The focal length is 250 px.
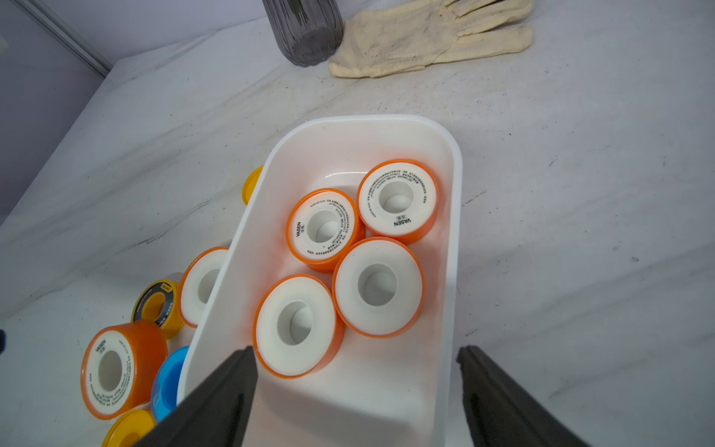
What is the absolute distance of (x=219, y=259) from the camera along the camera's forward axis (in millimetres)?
251

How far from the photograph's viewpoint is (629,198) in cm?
19.6

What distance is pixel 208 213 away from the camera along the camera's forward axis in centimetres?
31.4

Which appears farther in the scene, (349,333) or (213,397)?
(349,333)

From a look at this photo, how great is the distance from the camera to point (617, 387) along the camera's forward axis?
15.5 centimetres

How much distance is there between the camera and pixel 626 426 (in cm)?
14.8

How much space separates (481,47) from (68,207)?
647 mm

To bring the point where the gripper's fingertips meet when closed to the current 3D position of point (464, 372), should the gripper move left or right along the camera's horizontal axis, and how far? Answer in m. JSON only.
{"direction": "right", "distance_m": 0.041}

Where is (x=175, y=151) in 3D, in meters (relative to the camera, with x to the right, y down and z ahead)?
(-0.275, -0.096, 0.389)

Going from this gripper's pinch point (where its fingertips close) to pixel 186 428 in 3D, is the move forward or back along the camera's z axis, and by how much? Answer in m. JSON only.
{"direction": "back", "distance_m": 0.033}

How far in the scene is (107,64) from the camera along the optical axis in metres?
0.62

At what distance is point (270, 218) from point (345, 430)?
165mm

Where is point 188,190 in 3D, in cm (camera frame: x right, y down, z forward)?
(-22.5, -3.6, 34.3)

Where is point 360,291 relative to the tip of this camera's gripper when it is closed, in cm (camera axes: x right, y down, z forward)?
(0.5, 0.3, 10.3)

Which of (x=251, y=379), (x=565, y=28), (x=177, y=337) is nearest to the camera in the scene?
(x=251, y=379)

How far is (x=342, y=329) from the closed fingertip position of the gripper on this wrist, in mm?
115

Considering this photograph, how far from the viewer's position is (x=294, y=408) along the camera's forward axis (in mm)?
196

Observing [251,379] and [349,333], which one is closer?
[251,379]

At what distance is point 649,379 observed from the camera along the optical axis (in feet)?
0.50

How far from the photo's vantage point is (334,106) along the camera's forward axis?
1.089 feet

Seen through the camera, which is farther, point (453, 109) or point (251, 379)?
point (453, 109)

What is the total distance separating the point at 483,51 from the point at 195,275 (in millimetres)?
391

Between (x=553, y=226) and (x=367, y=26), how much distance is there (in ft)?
1.15

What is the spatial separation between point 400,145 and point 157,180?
362 millimetres

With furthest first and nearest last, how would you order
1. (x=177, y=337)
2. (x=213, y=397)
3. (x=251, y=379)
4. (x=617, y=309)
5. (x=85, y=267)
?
(x=85, y=267) > (x=177, y=337) > (x=617, y=309) > (x=251, y=379) > (x=213, y=397)

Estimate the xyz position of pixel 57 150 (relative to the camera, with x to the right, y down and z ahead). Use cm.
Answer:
(-59.8, -12.7, 50.5)

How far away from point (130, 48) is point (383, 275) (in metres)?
0.78
